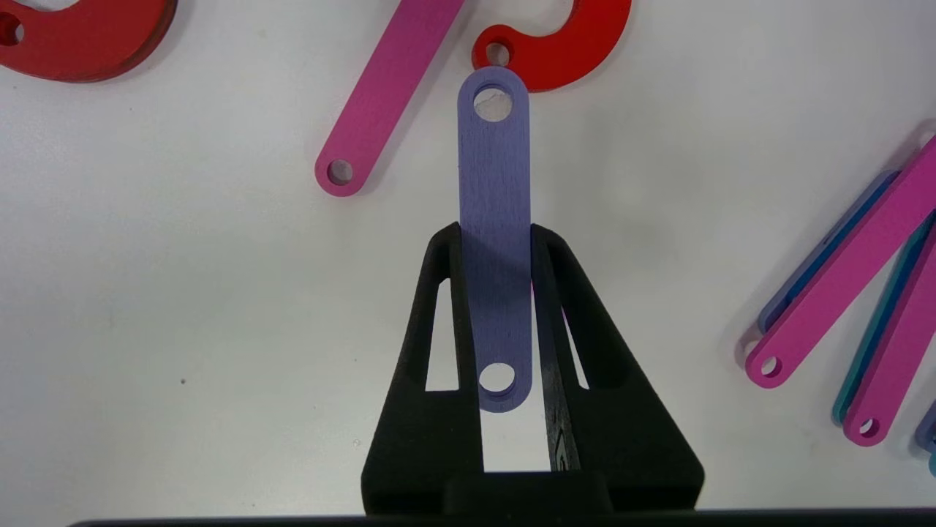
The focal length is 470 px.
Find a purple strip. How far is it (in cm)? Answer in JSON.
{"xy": [494, 184], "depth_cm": 11.9}
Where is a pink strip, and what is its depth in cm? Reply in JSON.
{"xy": [387, 88], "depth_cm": 16.2}
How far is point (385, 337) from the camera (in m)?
0.18
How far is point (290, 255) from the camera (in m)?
0.17
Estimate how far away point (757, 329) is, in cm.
20.3
